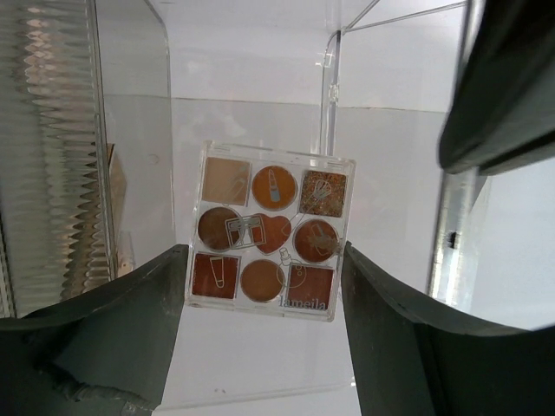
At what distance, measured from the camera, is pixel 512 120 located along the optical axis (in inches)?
3.38

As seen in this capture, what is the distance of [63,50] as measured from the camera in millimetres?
157

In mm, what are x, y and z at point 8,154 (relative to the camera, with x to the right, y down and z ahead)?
(-133, -29, 166)

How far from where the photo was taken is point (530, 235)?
1.616ft

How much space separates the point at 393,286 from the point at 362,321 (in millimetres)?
15

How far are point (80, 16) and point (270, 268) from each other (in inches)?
5.71

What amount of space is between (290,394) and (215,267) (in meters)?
0.40

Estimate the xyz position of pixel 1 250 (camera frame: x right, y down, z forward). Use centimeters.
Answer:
(-13.7, 1.9, 16.6)

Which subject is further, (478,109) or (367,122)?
(367,122)

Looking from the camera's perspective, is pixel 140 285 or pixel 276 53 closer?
pixel 140 285

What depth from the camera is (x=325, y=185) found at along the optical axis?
14.5 centimetres

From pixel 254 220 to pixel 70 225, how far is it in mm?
110

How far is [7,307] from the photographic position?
6.40 inches

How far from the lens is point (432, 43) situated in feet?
1.57

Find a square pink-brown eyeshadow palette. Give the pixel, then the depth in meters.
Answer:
(269, 230), 0.144 meters

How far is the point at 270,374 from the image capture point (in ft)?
1.55

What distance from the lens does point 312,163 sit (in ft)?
0.47

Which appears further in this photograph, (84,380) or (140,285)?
(140,285)
